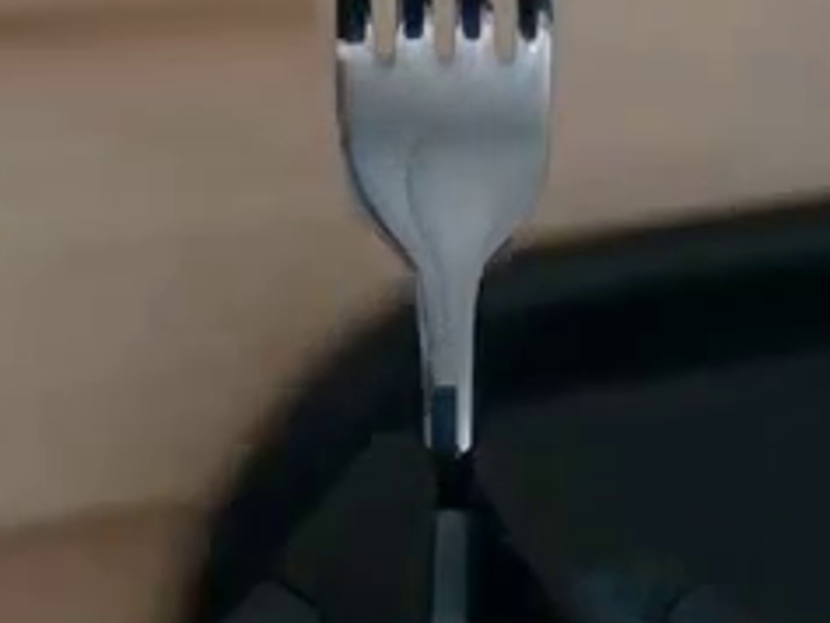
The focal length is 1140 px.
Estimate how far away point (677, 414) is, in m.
0.17
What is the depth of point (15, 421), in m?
0.16
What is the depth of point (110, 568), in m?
0.16
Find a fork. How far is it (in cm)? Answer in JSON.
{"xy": [439, 110], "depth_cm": 10.9}
